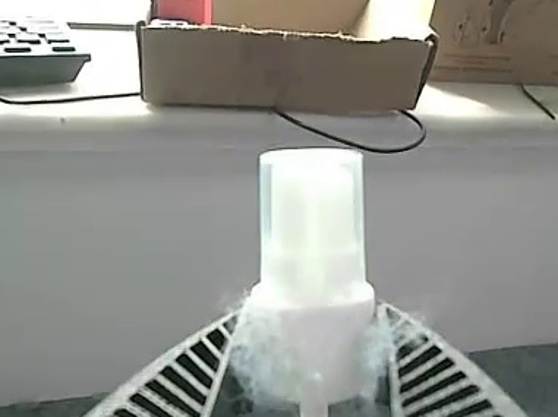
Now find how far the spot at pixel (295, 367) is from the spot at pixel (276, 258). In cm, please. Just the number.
2.0

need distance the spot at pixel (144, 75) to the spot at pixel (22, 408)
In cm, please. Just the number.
31.7

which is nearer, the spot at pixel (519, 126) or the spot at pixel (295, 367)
spot at pixel (295, 367)

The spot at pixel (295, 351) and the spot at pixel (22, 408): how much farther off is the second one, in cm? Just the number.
43.5

